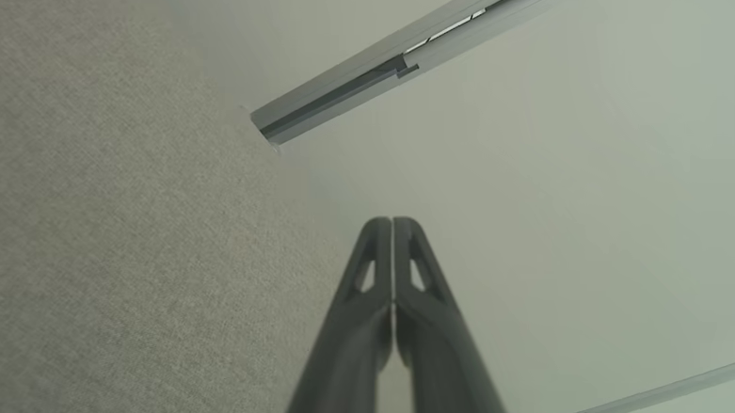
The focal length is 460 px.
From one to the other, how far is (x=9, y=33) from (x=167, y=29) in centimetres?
13.8

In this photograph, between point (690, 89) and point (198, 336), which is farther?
point (690, 89)

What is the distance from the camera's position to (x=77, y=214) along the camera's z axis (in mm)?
196

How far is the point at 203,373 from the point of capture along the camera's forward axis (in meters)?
0.22

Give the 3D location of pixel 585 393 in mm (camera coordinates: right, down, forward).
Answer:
(523, 449, 1065)

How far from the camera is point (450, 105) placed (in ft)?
2.33

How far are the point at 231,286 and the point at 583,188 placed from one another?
0.69 m

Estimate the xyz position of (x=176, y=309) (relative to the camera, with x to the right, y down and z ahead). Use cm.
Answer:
(-8.8, 4.8, 22.1)

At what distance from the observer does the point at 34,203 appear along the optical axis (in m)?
0.18

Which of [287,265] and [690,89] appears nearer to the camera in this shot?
[287,265]

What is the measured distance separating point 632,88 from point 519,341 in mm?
568

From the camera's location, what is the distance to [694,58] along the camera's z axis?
65.1cm

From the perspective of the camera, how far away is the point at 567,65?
667 millimetres

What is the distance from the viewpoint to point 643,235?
0.82 m

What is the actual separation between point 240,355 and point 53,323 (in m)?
0.10

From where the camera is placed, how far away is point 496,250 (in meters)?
0.85

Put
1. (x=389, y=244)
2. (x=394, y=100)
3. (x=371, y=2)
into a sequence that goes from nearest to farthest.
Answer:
(x=389, y=244) < (x=371, y=2) < (x=394, y=100)

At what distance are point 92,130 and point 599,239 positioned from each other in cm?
83.7

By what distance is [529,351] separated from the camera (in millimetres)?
995

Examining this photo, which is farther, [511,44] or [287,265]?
[511,44]

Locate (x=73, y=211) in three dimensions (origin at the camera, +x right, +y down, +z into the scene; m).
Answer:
(-0.120, 0.002, 0.195)

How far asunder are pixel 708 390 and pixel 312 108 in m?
1.15

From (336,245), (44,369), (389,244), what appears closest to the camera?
(389,244)
